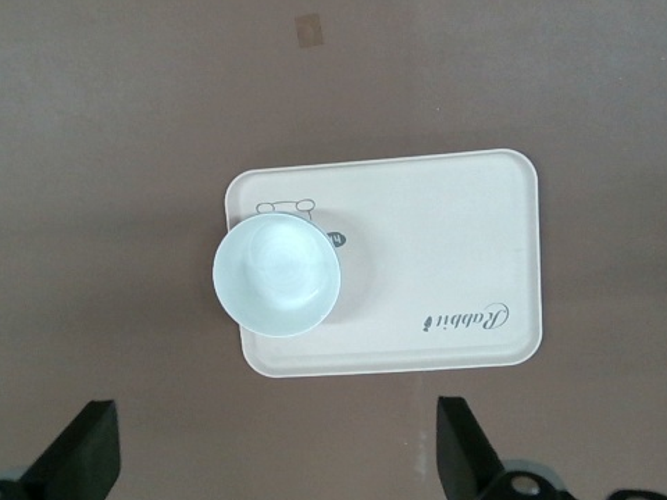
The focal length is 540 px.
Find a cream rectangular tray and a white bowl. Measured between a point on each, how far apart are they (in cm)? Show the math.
Cream rectangular tray: at (475, 214), depth ≈ 53.2 cm
White bowl: at (277, 277), depth ≈ 54.4 cm
Gap in the image plane ≈ 20.7 cm
Depth gap = 54.4 − 53.2 = 1.2 cm
Distance = √(gap in the image plane² + depth gap²) = √(20.7² + 1.2²) = 20.7 cm
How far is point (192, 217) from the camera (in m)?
0.560
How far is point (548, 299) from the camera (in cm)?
54.2
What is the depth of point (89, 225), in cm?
57.1
